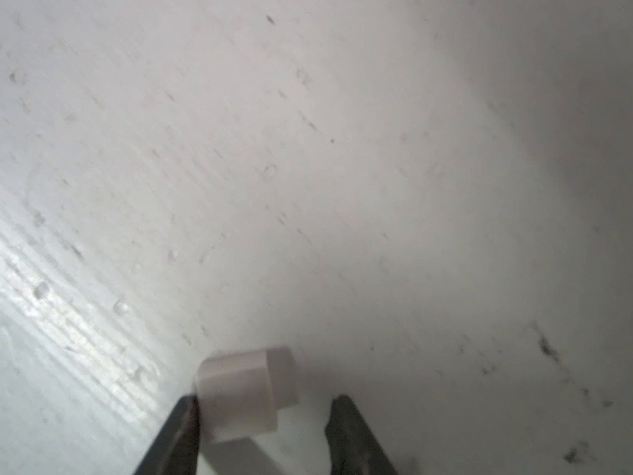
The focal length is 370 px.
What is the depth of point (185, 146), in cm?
8.9
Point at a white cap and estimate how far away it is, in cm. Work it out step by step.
Position in the image: (242, 396)
Edges: (199, 402), (298, 384)
Span in pixels = √((298 − 199)² + (402 − 384)²) = 101 px
Real span ≈ 2.5 cm
Distance from the camera = focal length × real span ÷ span in pixels = 370 × 2.5 ÷ 101 = 9.2 cm
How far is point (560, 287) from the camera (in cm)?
9.4
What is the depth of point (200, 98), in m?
0.088
